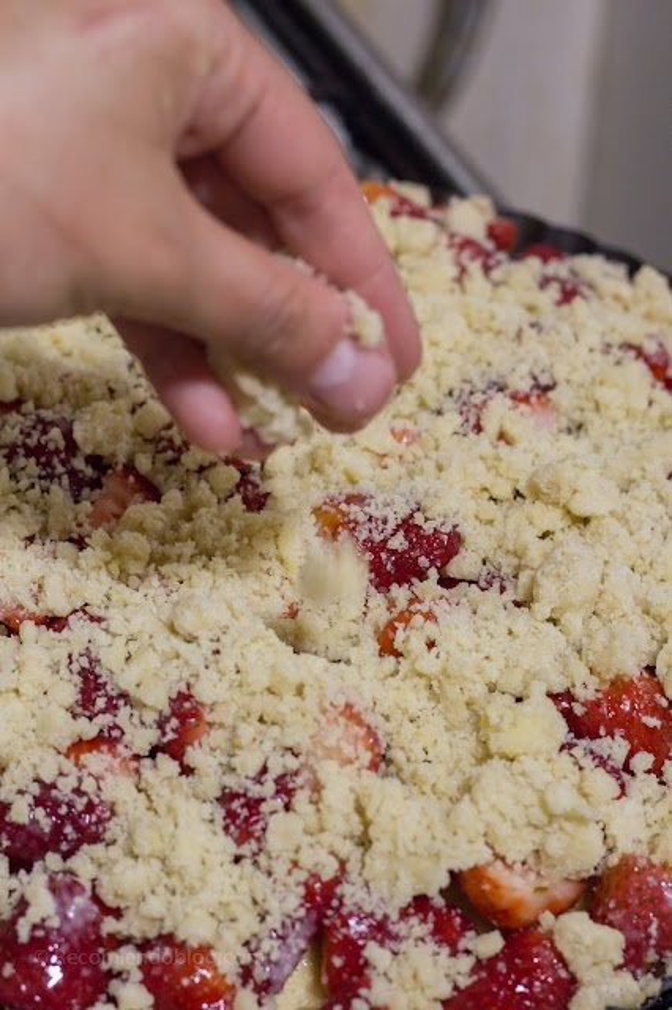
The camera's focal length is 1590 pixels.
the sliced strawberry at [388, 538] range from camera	31.2 cm
